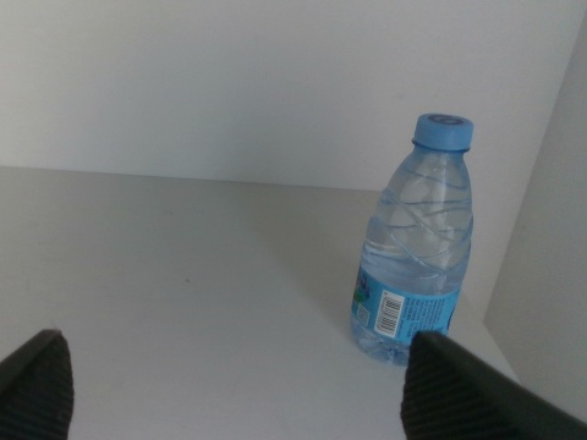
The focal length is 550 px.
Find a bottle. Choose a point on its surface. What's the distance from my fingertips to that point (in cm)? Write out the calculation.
Where the fingertips would meet: at (243, 366), depth ≈ 11.9 cm
Bottle: at (421, 225), depth ≈ 33.4 cm
Ahead = object depth − fingertip depth = 33.4 − 11.9 = 21.5 cm
Right of the fingertips ≈ 11.9 cm
Down from the fingertips ≈ -2.8 cm
Total distance = √(ahead² + right² + down²) = √(21.5² + 11.9² + (-2.8)²) = 24.7 cm
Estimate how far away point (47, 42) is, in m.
0.578
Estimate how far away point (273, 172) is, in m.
0.647
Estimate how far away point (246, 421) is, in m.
0.328
